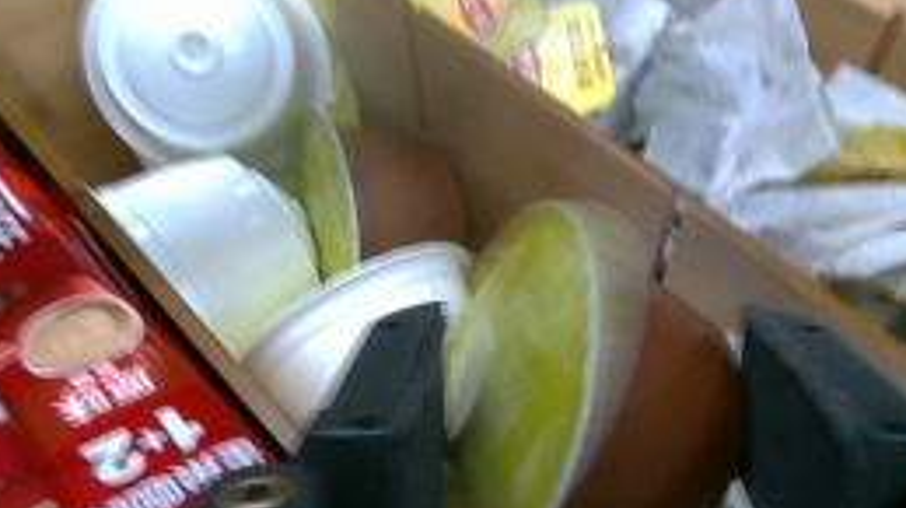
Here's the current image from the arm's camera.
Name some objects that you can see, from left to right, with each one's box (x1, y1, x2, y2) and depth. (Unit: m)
- white creamer cup: [94, 154, 318, 357], 0.145 m
- white creamer cup: [245, 242, 469, 452], 0.135 m

